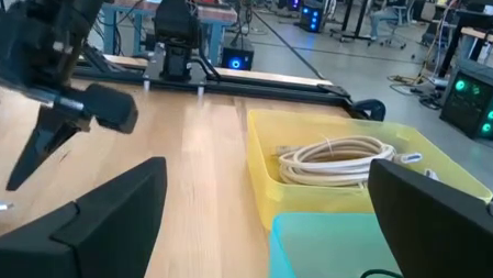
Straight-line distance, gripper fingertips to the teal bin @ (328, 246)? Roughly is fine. 24 centimeters
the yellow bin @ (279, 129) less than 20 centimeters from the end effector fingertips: No
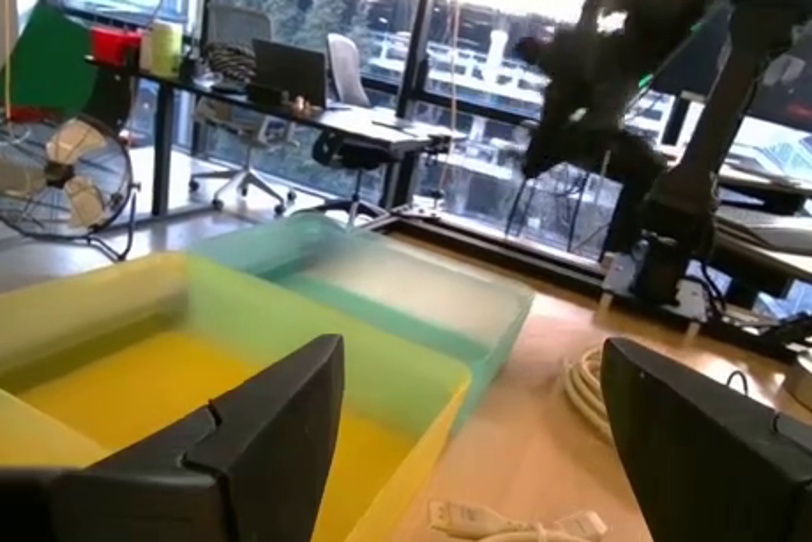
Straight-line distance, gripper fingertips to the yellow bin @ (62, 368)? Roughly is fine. 36 centimeters
